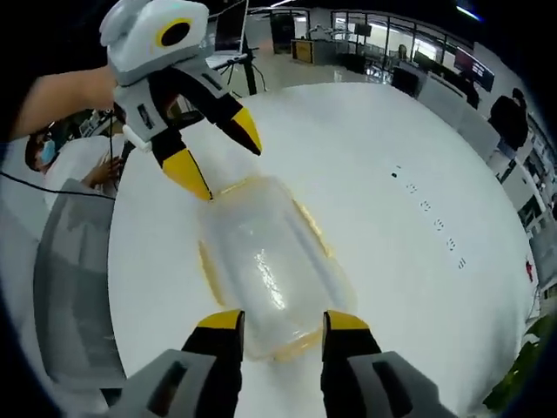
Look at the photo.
Which has the larger distance to the camera, the spot at pixel (418,301) or the spot at pixel (312,97)?
A: the spot at pixel (312,97)
B: the spot at pixel (418,301)
Answer:
A
how about the spot at pixel (240,158), is it farther than 0.7 m from the camera
A: No
B: Yes
Answer:
A
Please verify whether the lens is less than 0.24 m from the spot at pixel (431,157).
A: No
B: Yes
Answer:
A
